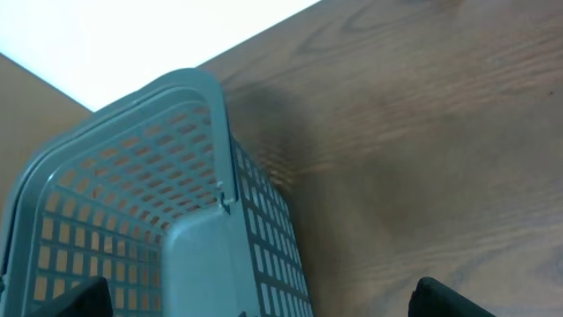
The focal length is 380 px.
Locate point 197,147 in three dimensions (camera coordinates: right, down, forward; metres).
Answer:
(-0.106, -0.014, 0.466)

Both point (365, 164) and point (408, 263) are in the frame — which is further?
point (365, 164)

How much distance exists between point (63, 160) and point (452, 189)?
1.621ft

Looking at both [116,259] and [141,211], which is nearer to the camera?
[116,259]

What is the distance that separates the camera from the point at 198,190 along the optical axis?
0.549 metres

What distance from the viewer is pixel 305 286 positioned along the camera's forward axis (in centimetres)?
49.5

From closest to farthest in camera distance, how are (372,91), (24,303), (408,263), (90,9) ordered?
1. (24,303)
2. (408,263)
3. (372,91)
4. (90,9)

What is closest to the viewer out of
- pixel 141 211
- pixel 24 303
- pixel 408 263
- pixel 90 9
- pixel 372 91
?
pixel 24 303

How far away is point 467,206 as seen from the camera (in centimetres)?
48.9

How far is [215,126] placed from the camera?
33.0 centimetres

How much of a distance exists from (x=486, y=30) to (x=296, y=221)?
39.7cm

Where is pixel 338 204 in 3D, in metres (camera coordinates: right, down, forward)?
(0.081, 0.067, 0.555)

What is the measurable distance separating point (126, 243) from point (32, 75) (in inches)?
17.55

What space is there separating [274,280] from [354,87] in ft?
1.246

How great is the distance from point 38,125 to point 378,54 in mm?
641

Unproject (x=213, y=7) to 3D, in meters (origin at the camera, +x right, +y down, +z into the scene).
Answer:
(-0.130, -0.286, 0.707)

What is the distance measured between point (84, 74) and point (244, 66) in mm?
345

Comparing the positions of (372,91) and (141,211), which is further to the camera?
(372,91)

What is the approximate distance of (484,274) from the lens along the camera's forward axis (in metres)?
0.453

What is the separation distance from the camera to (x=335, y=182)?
1.871ft

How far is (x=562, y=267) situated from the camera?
16.87 inches

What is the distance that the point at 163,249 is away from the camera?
605mm

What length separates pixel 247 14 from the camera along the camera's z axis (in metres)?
0.732
